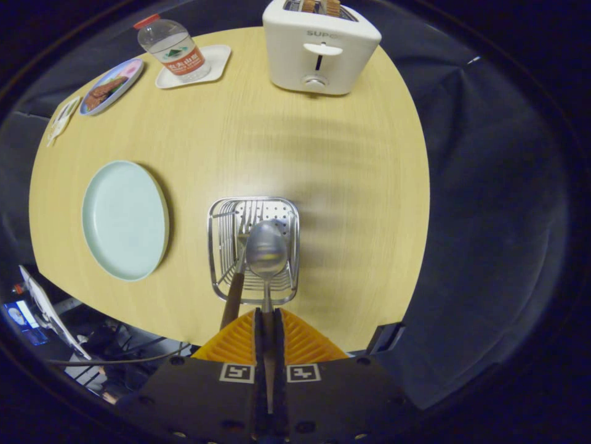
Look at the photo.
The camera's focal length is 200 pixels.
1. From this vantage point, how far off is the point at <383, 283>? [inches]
10.8
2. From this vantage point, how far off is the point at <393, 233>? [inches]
10.5
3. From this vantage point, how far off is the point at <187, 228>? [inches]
9.8
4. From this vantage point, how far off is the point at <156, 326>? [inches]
9.9
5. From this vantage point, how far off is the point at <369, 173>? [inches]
10.1
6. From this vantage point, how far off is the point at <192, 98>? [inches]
8.8
